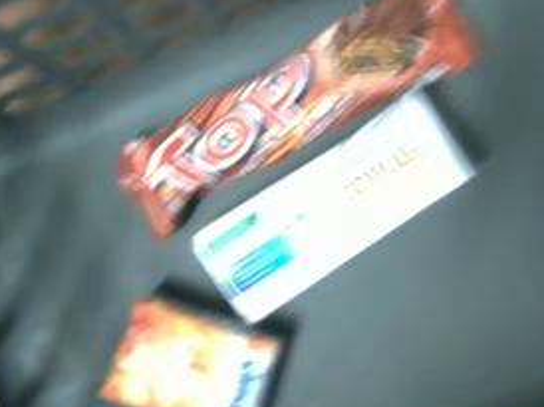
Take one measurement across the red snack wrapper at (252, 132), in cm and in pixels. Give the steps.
Real size ≈ 17.7 cm
Endpoints: (140, 202), (456, 7)
Apparent size = √((456 - 140)² + (202 - 7)²) = 371 px
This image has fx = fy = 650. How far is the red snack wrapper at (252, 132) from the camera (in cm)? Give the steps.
Depth = focal length · real size / apparent size = 650 · 17.7 / 371 = 31.0 cm
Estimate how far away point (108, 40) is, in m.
0.266
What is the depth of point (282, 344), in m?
0.328
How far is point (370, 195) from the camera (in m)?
0.297
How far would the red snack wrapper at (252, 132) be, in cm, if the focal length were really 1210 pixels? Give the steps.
Depth = focal length · real size / apparent size = 1210 · 17.7 / 371 = 57.7 cm
